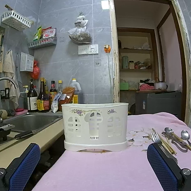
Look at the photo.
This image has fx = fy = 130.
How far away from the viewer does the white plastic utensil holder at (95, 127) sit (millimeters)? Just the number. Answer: 321
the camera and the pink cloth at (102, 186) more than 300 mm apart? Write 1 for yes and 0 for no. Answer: 0
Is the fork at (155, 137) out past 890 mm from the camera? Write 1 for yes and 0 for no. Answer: 0
